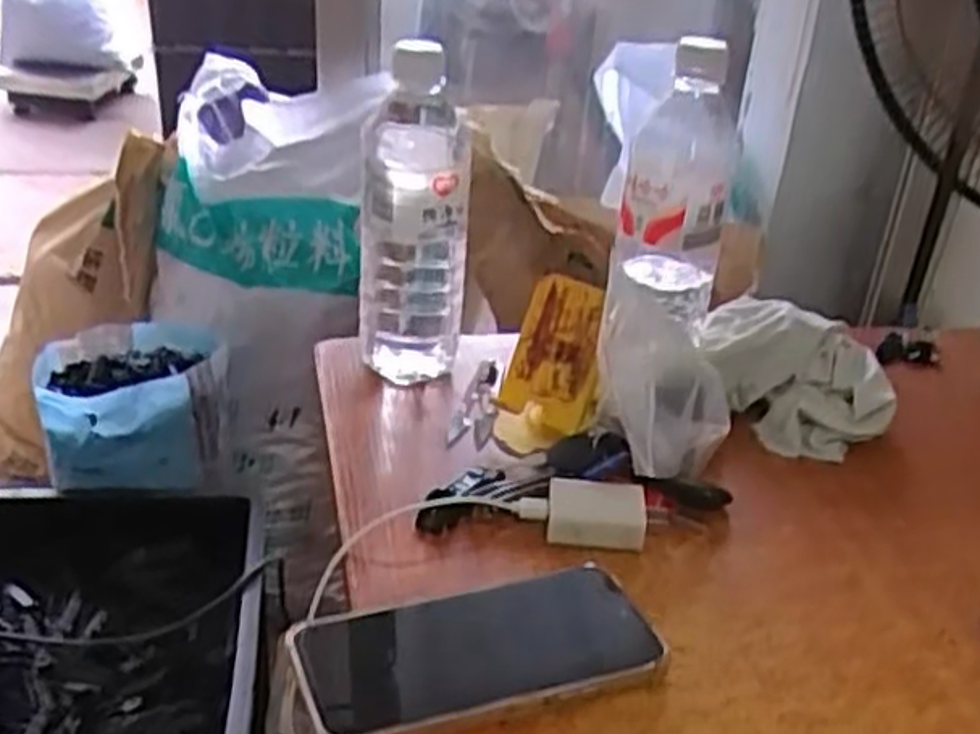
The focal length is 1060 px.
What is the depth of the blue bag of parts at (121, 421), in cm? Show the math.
Edges: (35, 403), (226, 403)
Physical size ~ 20.9 cm
Size in the image = 226 - 35 = 191 px
Distance from the camera = focal length * physical size / size in the image = 1060 * 20.9 / 191 = 116.0 cm
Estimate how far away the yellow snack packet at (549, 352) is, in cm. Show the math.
Edges: (571, 277), (524, 454)
Physical size ~ 11.4 cm
Size in the image = sqrt((571 - 524)**2 + (454 - 277)**2) = 183 px
Distance from the camera = focal length * physical size / size in the image = 1060 * 11.4 / 183 = 66.0 cm
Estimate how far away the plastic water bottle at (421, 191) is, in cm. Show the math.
Edges: (421, 39), (408, 385)
Physical size ~ 22.5 cm
Size in the image = sqrt((421 - 408)**2 + (385 - 39)**2) = 346 px
Distance from the camera = focal length * physical size / size in the image = 1060 * 22.5 / 346 = 68.9 cm
